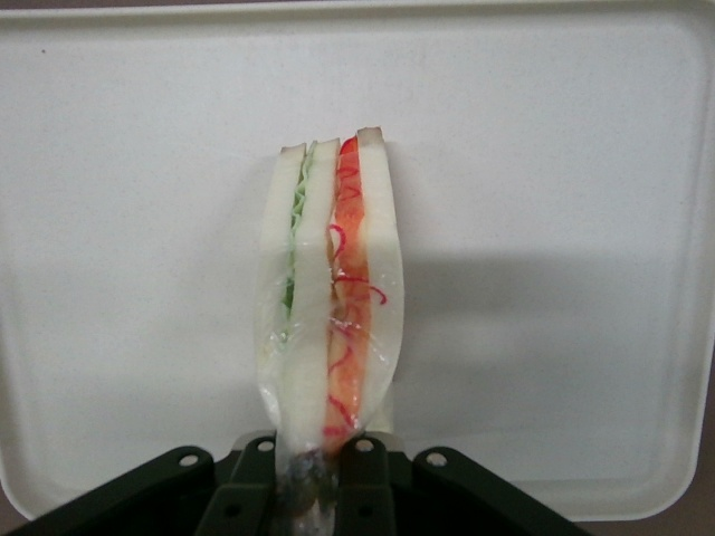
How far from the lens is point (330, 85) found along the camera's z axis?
0.205 metres

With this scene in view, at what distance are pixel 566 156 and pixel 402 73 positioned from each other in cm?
9.0

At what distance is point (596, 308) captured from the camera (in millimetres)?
227

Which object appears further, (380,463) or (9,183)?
(9,183)

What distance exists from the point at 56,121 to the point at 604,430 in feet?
1.078

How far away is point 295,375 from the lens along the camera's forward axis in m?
0.132

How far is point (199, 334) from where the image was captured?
0.230m

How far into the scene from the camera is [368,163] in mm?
185

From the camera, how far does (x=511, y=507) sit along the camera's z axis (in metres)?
0.092

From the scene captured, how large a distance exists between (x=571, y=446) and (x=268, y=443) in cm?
19.7

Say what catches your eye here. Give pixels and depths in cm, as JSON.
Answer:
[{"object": "tray", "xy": [559, 168], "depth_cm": 21.3}, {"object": "sandwich", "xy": [326, 303], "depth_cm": 14.4}]

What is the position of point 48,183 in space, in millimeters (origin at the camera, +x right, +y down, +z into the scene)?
(-156, -45, 215)

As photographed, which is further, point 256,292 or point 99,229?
point 99,229

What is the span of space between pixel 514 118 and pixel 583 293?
96 mm

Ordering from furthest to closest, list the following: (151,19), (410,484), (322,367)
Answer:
(151,19)
(322,367)
(410,484)

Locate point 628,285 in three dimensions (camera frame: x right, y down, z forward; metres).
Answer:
(0.139, 0.006, 0.224)

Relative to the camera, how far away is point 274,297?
0.151 m

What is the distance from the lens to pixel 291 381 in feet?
0.430
